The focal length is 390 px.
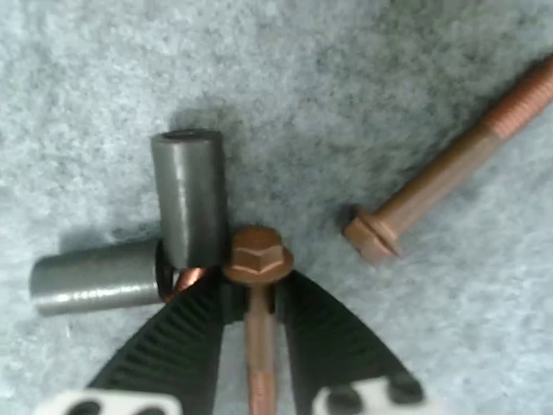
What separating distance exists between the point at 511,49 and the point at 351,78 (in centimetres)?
4.3

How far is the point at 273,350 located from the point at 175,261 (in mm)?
44

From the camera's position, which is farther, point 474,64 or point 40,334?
point 40,334

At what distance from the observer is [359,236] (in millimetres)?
105

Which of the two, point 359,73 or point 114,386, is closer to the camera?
point 114,386

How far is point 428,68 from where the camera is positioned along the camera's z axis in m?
0.104

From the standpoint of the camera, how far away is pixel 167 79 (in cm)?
10.1

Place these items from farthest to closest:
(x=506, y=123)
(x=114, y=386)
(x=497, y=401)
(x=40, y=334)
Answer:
(x=497, y=401) > (x=40, y=334) > (x=506, y=123) > (x=114, y=386)

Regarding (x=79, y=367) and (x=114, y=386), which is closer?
(x=114, y=386)

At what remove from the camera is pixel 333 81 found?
104mm

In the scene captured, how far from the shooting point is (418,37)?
0.334 feet

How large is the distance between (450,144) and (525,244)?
4.7 centimetres

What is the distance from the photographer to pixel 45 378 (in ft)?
0.439

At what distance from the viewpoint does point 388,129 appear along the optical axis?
0.110 m

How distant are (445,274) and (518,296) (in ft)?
0.094

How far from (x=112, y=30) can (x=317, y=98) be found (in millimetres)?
54

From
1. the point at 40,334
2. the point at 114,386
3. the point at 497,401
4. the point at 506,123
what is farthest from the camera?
the point at 497,401

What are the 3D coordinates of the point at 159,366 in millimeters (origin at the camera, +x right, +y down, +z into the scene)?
(-25, 34, 85)

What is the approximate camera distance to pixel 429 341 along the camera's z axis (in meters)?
0.138

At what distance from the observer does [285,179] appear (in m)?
0.113

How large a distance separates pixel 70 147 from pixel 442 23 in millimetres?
103

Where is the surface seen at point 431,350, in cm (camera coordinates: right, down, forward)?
(5.6, 5.1, 13.9)

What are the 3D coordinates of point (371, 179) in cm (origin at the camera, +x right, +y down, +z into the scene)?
(2.8, -0.8, 11.4)
